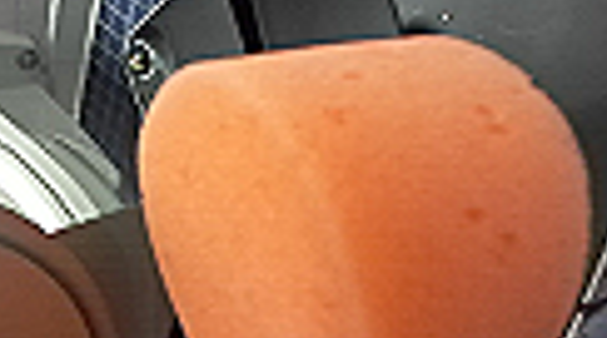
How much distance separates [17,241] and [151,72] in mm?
545

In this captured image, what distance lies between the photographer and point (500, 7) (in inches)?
15.48

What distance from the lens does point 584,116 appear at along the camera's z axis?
1.199ft

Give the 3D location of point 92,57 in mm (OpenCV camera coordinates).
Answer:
(-542, -286, 1107)

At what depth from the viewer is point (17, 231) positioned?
130 mm

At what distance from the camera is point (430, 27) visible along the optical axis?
42.6cm

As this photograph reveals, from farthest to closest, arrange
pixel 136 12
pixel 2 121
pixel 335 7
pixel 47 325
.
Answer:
pixel 136 12, pixel 2 121, pixel 335 7, pixel 47 325

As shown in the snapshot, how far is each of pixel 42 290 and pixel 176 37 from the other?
0.539 metres

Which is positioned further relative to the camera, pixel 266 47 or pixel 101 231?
pixel 266 47

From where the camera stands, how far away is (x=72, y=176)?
70.4 centimetres

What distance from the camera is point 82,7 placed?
1.044m

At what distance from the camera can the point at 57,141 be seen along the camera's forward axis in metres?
0.805

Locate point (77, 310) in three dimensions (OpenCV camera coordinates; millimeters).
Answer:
(-70, 44, 128)

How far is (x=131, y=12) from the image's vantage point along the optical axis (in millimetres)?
995

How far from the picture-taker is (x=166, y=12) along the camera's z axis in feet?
1.992

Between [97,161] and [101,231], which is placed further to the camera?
[97,161]

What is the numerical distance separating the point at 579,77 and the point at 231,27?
1.250 ft

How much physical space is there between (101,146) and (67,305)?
1.183 metres

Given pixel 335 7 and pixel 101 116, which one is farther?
pixel 101 116

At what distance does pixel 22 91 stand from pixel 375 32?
35.38 inches

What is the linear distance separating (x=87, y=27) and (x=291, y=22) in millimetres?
770

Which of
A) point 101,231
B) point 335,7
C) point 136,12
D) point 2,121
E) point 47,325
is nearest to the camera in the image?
point 47,325

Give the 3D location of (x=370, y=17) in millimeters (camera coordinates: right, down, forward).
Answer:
(73, -165, 486)
